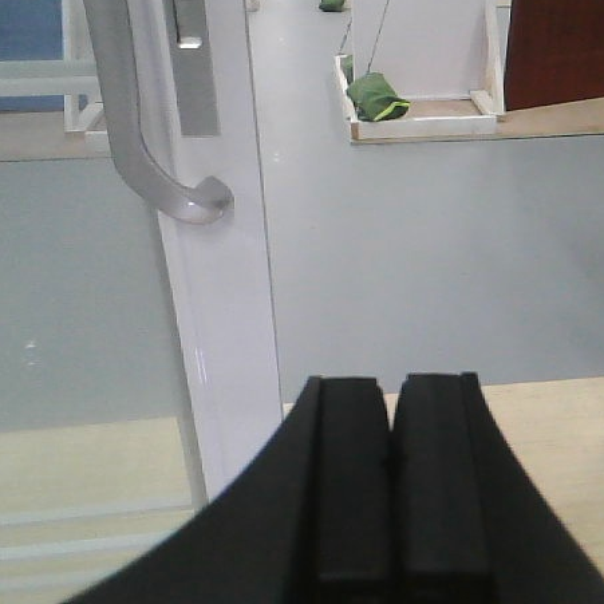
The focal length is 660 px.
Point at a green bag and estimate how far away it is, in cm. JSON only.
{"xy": [371, 94], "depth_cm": 272.2}
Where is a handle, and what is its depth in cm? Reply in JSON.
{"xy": [198, 205], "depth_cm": 46.0}
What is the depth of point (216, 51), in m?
0.45
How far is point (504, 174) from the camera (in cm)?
245.0
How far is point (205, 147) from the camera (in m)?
0.48
